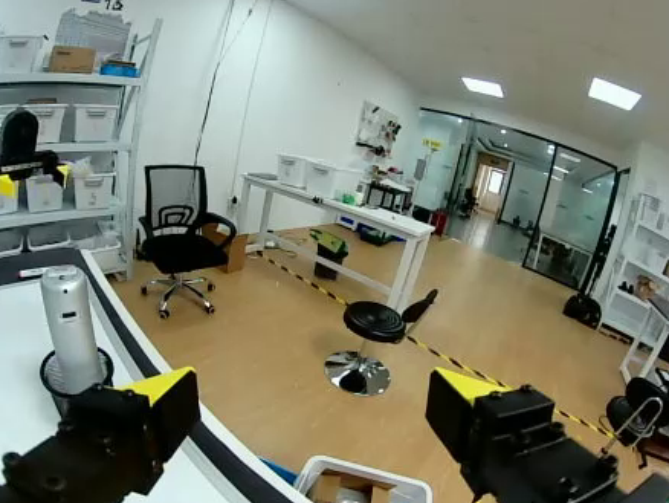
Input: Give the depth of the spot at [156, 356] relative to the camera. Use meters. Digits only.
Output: 0.44
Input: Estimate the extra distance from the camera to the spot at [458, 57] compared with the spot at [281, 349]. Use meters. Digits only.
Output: 1.70
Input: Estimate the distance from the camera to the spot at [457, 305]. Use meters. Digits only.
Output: 2.95
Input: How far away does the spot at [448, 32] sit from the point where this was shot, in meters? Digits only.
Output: 2.88
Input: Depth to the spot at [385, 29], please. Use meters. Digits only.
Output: 3.22
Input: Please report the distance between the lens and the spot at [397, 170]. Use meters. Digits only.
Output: 5.59
